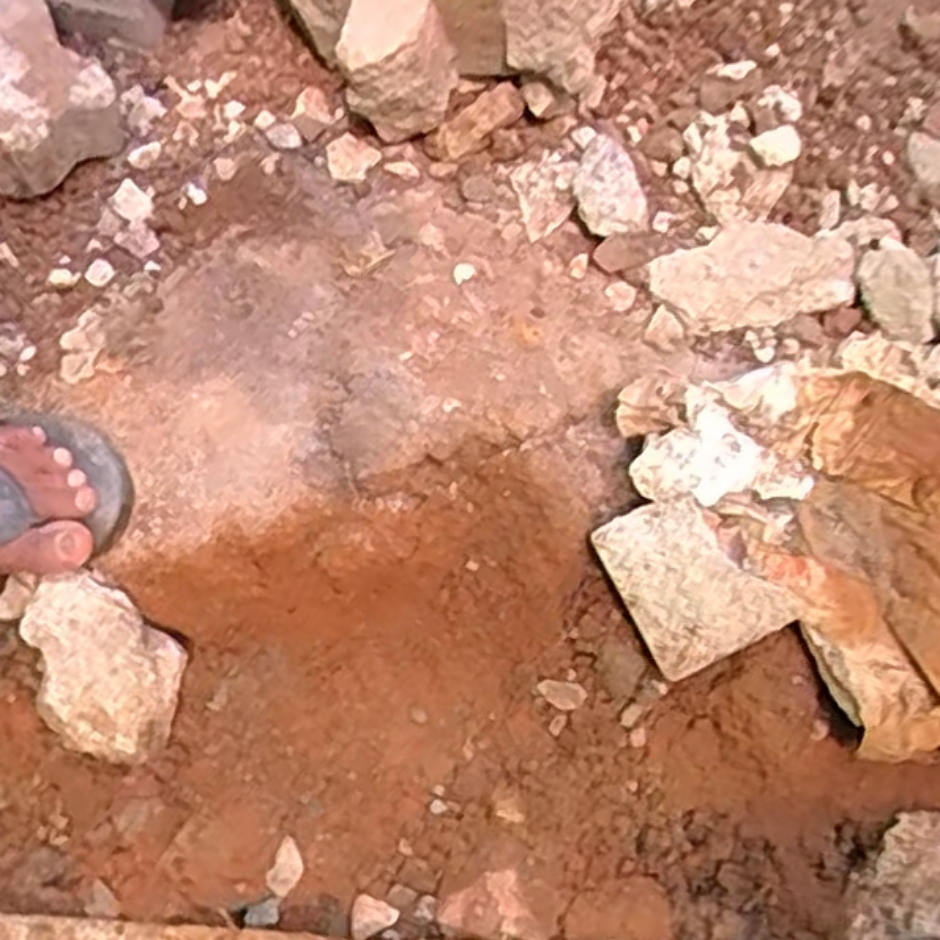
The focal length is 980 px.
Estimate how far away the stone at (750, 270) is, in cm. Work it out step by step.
Endpoints: (646, 283), (854, 264)
Actual size: about 14.8 cm
Apparent size = sqrt((854 - 646)^2 + (283 - 264)^2) = 209 px
Depth = focal length * actual size / apparent size = 980 * 14.8 / 209 = 69.4 cm
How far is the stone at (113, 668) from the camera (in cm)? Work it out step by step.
Endpoints: (92, 574), (92, 757)
Actual size: about 11.7 cm
Apparent size = 757 - 574 = 183 px
Depth = focal length * actual size / apparent size = 980 * 11.7 / 183 = 62.7 cm
